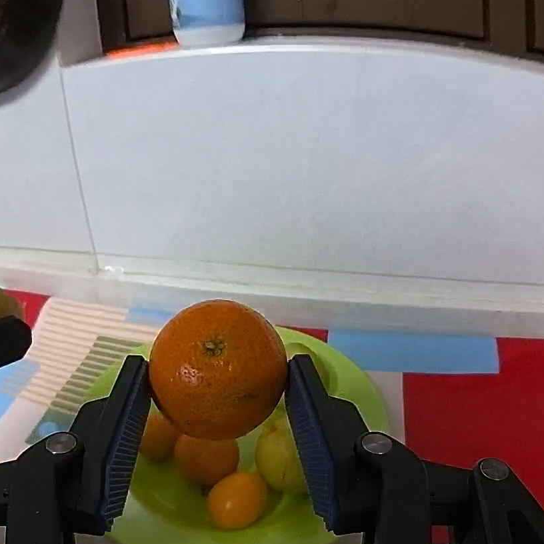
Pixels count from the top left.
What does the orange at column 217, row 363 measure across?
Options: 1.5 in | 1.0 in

1.5 in

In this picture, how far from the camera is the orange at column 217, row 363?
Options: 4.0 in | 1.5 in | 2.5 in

4.0 in

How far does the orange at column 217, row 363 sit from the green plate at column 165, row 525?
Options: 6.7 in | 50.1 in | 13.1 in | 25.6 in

6.7 in

